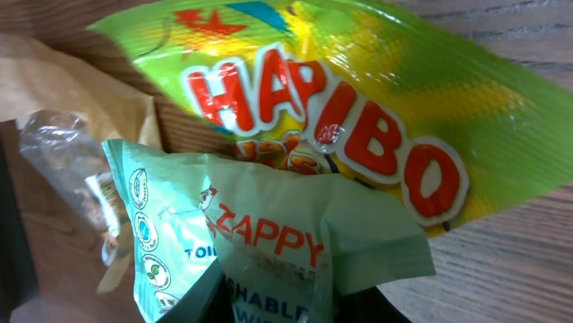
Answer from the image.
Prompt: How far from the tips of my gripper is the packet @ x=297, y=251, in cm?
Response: 2.7 cm

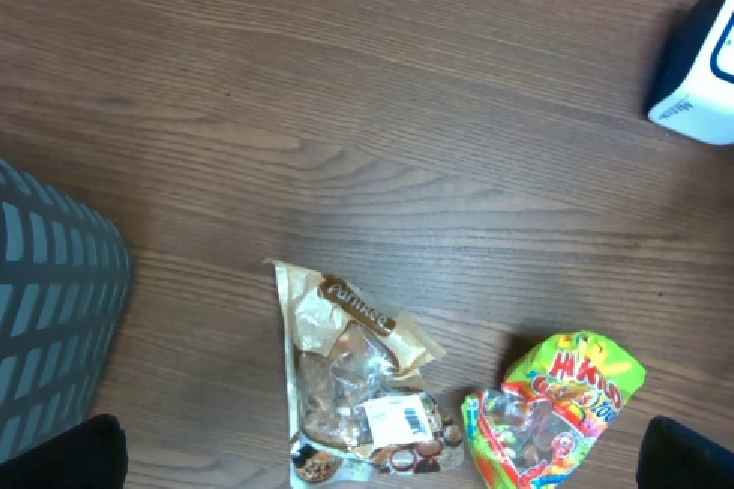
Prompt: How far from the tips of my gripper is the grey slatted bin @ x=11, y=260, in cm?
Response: 19.9 cm

